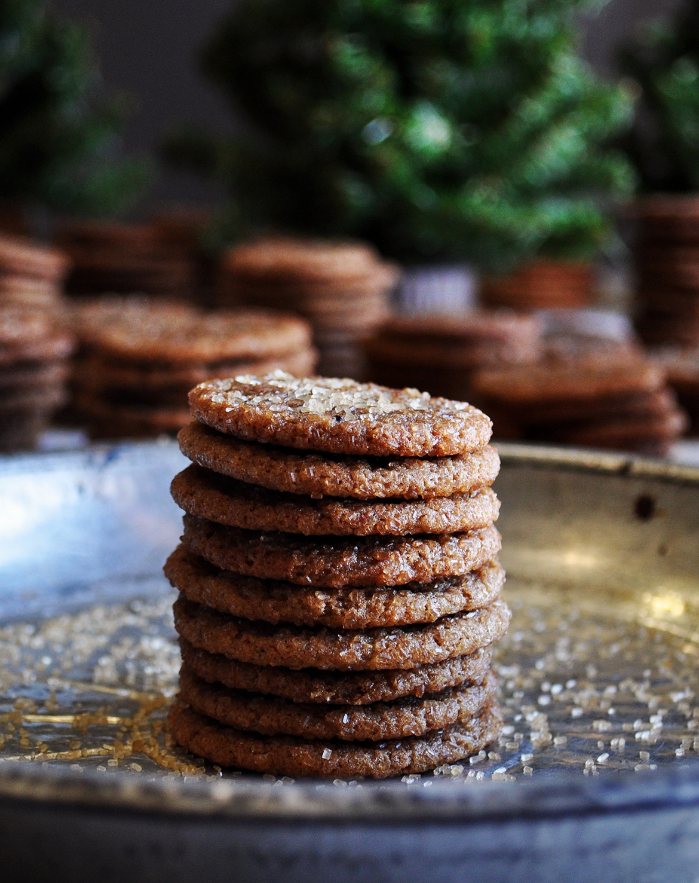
In the real world, the longest dimension of the top cookie seen at (340, 416) is about six centimetres.
From the look of it, the top cookie seen at (340, 416) is thirty-three centimetres from the camera.
Along the camera's viewing axis, the brown ginger snap cookie seen at (340, 641) is thirty-three centimetres out.
From the brown ginger snap cookie seen at (340, 641) to the top cookie seen at (340, 416) it is four centimetres.
